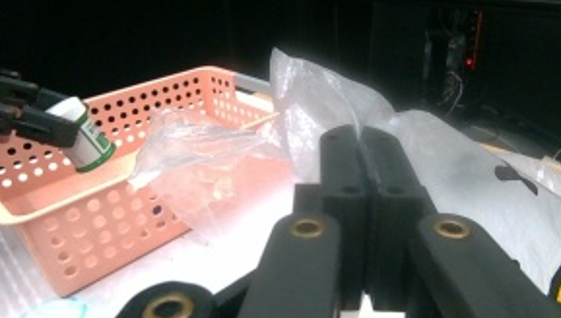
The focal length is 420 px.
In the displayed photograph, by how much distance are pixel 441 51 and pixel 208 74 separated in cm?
151.6

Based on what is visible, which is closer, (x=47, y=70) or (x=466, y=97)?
(x=47, y=70)

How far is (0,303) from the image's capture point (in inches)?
13.67

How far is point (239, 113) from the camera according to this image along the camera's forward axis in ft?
1.816

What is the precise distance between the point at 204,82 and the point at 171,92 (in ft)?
0.156

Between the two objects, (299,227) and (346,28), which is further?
(346,28)

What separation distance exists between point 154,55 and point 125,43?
0.100 metres

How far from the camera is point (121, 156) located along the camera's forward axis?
0.542 meters

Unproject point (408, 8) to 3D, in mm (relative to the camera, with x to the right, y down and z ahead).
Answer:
(456, -535, 1449)

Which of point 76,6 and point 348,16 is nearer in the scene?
point 76,6

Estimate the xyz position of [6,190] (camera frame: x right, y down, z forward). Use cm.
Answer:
(-28.3, 3.3, 46.7)

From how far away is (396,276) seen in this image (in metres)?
0.081

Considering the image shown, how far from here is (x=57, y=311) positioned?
13.09 inches

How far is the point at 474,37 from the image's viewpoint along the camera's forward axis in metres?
1.821

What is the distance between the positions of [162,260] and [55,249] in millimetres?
81

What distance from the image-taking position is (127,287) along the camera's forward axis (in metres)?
0.345

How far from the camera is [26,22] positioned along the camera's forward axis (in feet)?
3.499

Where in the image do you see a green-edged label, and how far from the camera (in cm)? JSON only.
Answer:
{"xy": [90, 146], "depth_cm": 37.0}
